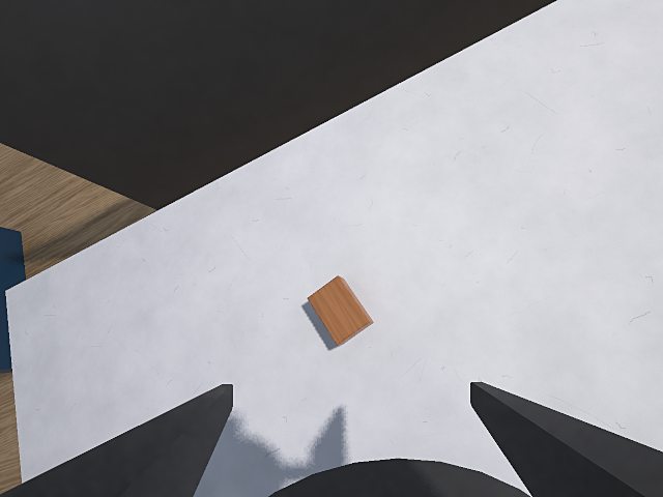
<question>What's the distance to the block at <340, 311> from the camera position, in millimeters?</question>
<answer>343 millimeters</answer>
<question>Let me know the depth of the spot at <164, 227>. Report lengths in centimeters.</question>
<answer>45.7 centimeters</answer>
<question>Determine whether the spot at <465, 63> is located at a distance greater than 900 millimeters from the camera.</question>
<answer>no</answer>
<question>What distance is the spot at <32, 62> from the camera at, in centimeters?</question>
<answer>51.8 centimeters</answer>
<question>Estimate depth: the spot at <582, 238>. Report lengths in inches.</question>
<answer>12.8 inches</answer>
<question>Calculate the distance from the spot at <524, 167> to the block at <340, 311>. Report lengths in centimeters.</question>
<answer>23.7 centimeters</answer>
